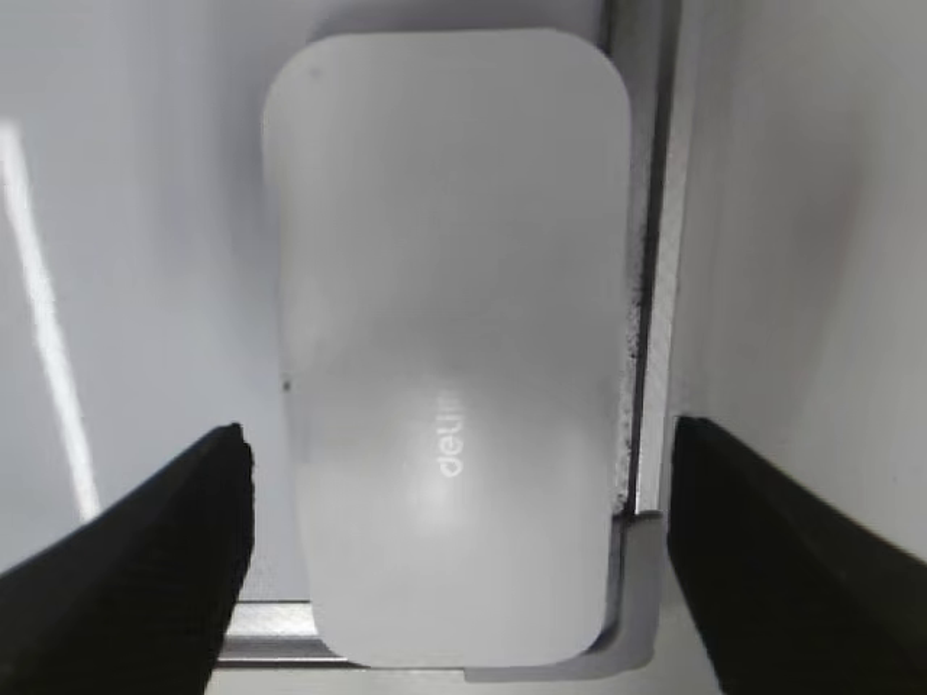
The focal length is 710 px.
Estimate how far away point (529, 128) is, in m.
0.122
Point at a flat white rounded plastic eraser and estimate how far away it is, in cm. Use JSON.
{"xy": [449, 349], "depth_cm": 13.3}
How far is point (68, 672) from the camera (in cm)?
6.5
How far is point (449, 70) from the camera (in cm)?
11.9
